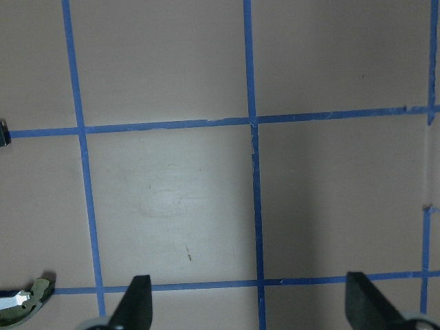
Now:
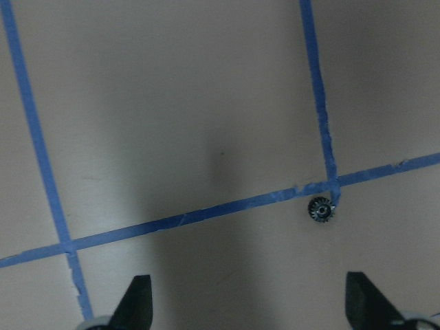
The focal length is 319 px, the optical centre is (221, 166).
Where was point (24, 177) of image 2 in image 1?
[236, 69]
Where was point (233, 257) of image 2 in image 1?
[355, 146]
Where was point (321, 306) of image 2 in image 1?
[405, 191]
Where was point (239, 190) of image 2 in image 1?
[369, 102]
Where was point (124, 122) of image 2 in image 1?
[306, 45]
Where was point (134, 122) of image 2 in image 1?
[313, 46]
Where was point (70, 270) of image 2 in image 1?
[250, 136]
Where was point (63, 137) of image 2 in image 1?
[266, 48]
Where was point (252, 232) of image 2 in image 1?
[371, 132]
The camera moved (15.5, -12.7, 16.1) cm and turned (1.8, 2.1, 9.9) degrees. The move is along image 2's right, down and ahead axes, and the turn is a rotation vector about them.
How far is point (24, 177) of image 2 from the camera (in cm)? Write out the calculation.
Match in image 1: (236, 69)
Lens distortion: small
Without the rotation = (236, 69) rotated by (-1.8, -2.1, -9.9) degrees = (208, 80)
Shift in x = 208 - 24 = 184 px
Pixels from centre = 208 - 221 = -13 px
Depth = (focal length × move right - pixels from centre × move ahead) / shift = (319 × 15.5 - (-13) × 16.1) / 184 = (4944.5 - (-209.3)) / 184 = 5153.8 / 184 = 28.0 cm
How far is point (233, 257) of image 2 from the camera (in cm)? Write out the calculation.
Match in image 1: (355, 146)
Lens distortion: small
Without the rotation = (355, 146) rotated by (-1.8, -2.1, -9.9) degrees = (337, 135)
Shift in y = 135 - 257 = -122 px
Pixels from centre = 135 - 166 = -31 px
Depth = (focal length × move down - pixels from centre × move ahead) / shift = (319 × (-12.7) - (-31) × 16.1) / (-122) = (-4051.3 - (-499.1)) / (-122) = -3552.2 / (-122) = 29.1 cm
